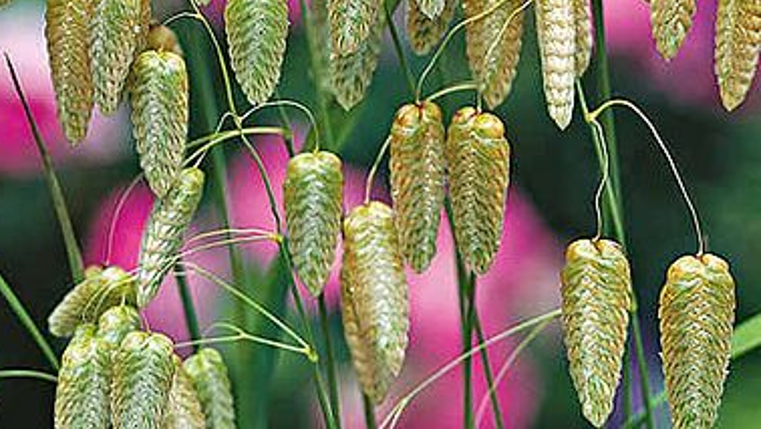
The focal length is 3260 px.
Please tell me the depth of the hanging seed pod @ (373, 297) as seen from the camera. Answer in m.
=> Around 0.33 m
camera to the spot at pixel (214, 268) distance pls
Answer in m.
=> Around 0.47 m
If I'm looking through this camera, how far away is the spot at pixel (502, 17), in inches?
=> Around 13 in
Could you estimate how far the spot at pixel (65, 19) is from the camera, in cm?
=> Around 33 cm
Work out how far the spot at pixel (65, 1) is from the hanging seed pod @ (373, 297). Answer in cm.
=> Around 4 cm
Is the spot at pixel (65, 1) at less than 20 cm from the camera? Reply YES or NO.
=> NO
